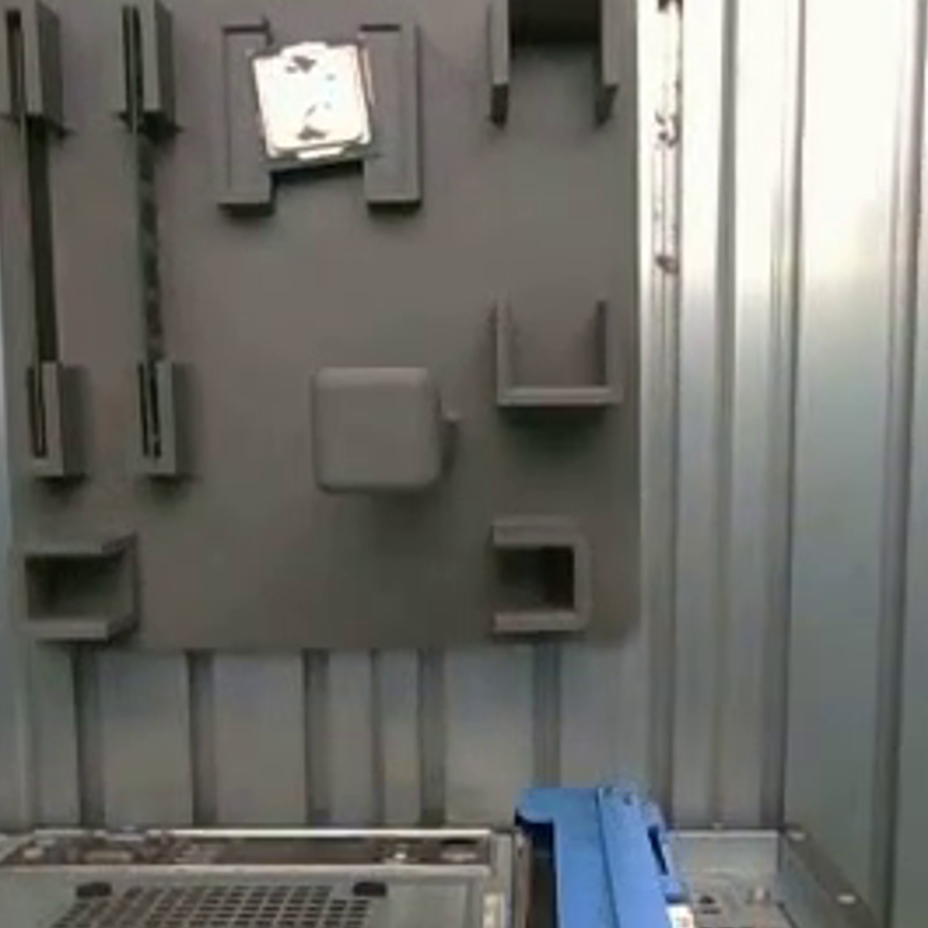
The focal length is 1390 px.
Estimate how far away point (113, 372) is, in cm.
45.2
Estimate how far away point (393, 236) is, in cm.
44.8
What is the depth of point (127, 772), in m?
0.481
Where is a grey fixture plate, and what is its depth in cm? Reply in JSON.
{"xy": [323, 400], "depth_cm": 32.2}
